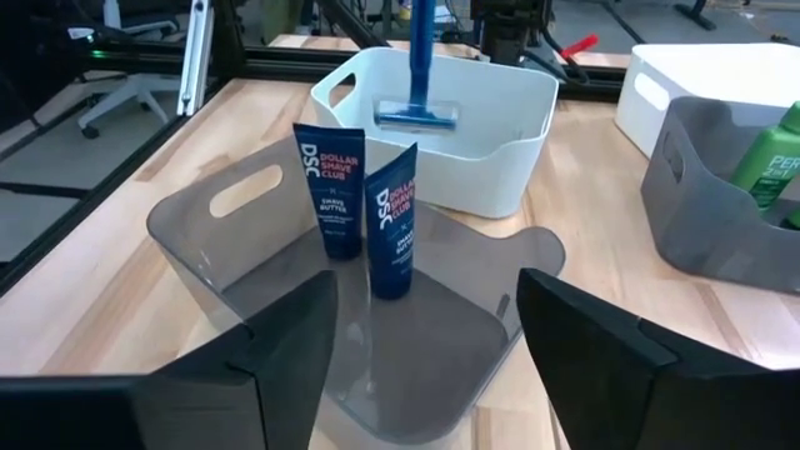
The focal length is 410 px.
The separation between the fingertips and the grey tray at x=423, y=344 measures 15.5 centimeters.
Along the tool axis, the grey bin at x=720, y=243 sits beyond the tool tip by 15.7 centimeters.
Relative to the jaws, the side-to-side position of the grey bin at x=720, y=243 is 21.0 centimeters to the right.
Aligning the TCP with the green bottle at x=768, y=168 requires a shift to the right.
To be level with the green bottle at x=768, y=168, the gripper must still advance 20.2 centimeters.
